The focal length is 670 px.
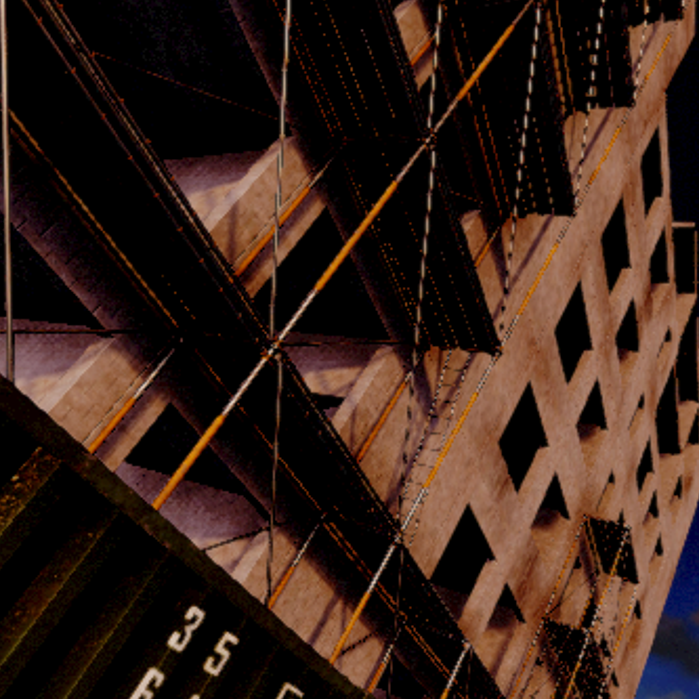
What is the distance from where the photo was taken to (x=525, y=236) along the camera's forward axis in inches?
649

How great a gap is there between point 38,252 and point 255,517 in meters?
5.65

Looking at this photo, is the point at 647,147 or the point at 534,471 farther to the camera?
the point at 647,147

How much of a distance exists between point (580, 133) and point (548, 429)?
7.86 m

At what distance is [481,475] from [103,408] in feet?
33.5

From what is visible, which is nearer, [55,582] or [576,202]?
[55,582]

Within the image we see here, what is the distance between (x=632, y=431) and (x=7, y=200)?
26.2m

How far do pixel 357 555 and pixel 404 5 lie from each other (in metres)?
9.41

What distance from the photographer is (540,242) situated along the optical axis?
1721 centimetres

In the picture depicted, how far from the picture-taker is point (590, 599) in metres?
25.1

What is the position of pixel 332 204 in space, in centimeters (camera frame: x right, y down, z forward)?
(-20, -209, 1092)

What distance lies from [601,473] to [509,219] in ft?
40.2

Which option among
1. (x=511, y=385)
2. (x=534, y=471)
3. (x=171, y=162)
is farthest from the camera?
(x=534, y=471)

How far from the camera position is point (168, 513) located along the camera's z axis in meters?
12.2

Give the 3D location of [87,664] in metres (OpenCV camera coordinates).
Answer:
(-0.83, 1.01, 2.05)

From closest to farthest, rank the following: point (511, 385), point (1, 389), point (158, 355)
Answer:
1. point (1, 389)
2. point (158, 355)
3. point (511, 385)

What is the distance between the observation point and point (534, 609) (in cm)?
1977

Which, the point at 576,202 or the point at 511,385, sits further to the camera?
the point at 511,385

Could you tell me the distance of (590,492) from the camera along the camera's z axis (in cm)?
2294

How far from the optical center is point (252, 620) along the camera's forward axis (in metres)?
2.58

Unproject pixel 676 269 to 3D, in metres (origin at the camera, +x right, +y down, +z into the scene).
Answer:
(15.90, -3.64, 32.58)

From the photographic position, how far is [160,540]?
2.24 metres

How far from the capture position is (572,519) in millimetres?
21654
